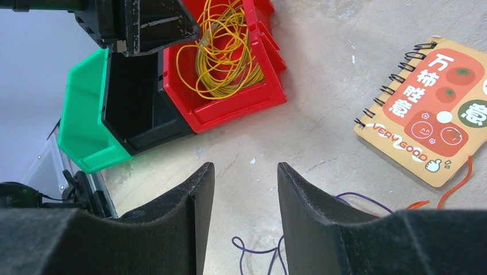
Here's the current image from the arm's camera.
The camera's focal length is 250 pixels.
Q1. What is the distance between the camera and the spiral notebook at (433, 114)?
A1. 197 mm

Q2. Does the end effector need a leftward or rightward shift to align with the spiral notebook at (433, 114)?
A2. Right

